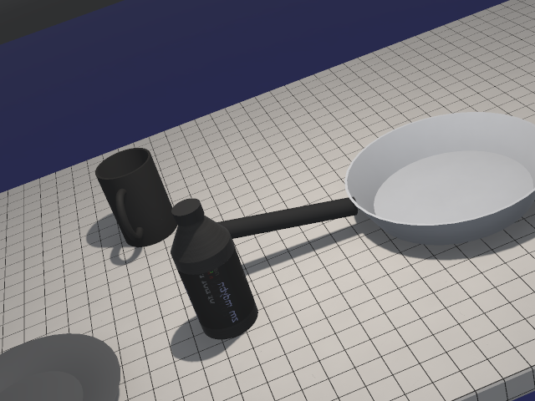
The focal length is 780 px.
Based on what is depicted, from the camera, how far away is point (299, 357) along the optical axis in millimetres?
773

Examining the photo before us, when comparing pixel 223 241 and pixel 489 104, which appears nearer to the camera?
pixel 223 241

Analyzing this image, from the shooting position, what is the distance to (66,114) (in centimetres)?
364.7

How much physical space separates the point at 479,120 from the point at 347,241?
0.787ft

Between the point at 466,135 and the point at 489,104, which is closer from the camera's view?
the point at 466,135

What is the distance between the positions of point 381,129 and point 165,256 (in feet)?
1.18

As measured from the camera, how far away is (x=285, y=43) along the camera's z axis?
3.63 m

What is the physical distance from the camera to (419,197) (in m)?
0.94

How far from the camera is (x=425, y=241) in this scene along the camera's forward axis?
858mm

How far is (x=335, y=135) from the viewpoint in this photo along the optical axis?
1.14 m

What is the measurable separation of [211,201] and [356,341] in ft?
1.22

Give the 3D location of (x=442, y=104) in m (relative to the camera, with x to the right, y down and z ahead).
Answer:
(0.251, -0.137, 1.124)

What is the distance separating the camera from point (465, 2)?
3.46 m

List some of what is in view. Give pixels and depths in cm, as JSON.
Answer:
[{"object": "pan", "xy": [430, 181], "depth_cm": 96.2}]

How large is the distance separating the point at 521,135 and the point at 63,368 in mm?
595

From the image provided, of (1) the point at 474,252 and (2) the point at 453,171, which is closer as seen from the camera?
(1) the point at 474,252

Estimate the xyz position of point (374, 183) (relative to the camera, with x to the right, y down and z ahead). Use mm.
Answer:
(134, -21, 979)

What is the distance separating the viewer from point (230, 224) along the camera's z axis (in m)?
0.88
